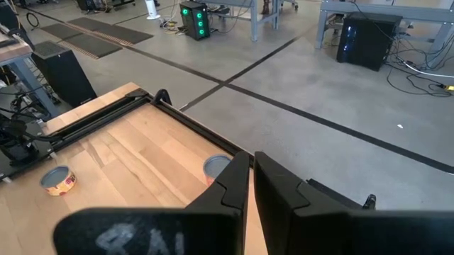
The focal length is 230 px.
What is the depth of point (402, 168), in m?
1.531
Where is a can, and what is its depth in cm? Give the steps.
Position in the image: (57, 183)
Edges: (48, 171), (68, 190)
Span in pixels = √((68 - 48)² + (190 - 171)²) = 28 px
True span ≈ 6.7 cm
Depth = focal length · true span / span in pixels = 230 · 6.7 / 28 = 55.0 cm
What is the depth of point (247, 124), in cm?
200.5
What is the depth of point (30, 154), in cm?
60.2
